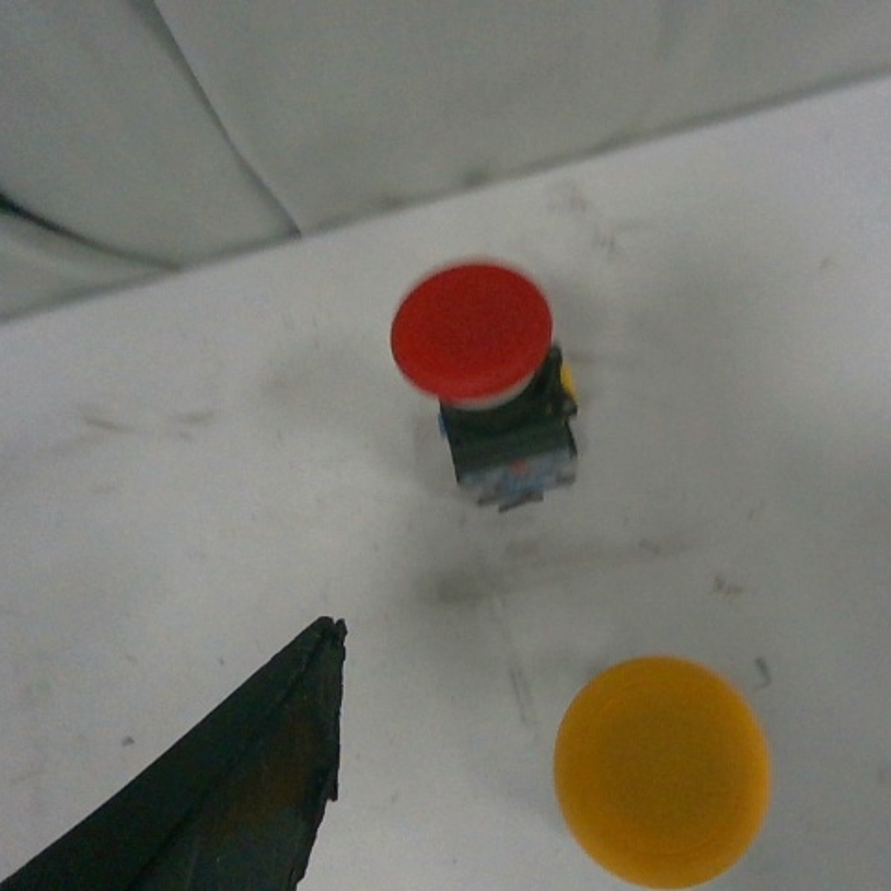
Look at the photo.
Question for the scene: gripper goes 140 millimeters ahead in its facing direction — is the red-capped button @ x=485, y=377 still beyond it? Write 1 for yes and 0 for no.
0
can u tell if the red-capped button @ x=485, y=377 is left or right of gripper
Left.
